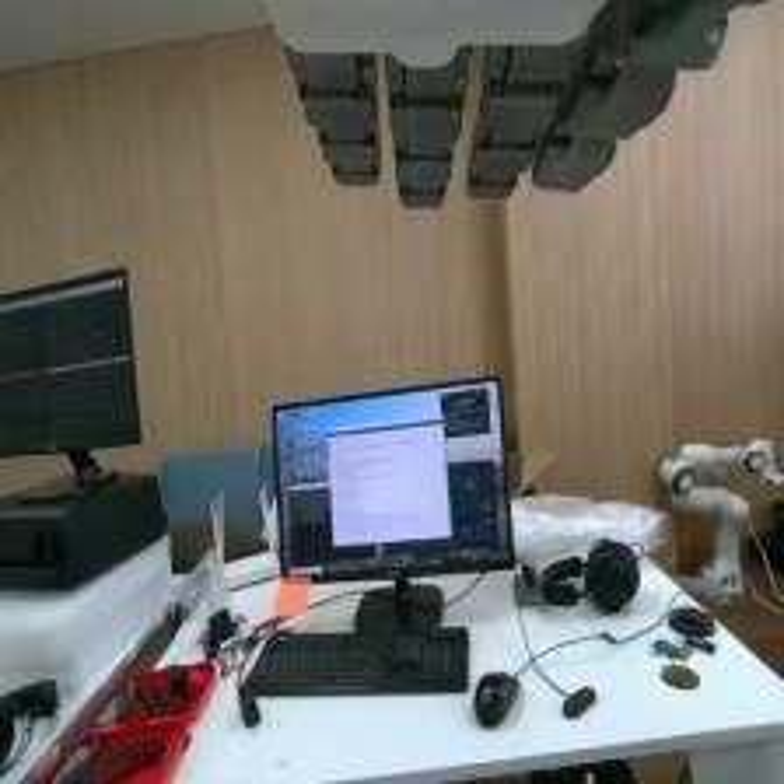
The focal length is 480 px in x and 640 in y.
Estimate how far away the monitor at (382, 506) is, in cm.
109.3
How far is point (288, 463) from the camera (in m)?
1.121
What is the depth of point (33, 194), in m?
2.676
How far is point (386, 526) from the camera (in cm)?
108.4
